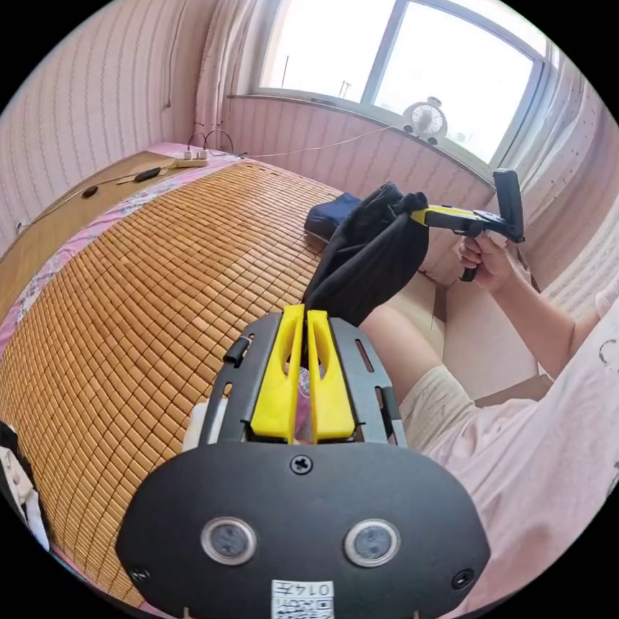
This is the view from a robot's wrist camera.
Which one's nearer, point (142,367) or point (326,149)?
point (142,367)
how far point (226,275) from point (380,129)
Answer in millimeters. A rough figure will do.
about 1342 mm
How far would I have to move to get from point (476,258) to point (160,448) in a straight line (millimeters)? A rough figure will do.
about 630 mm
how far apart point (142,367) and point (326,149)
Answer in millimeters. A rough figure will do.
about 1623 mm
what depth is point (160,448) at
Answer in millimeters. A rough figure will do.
about 253 mm
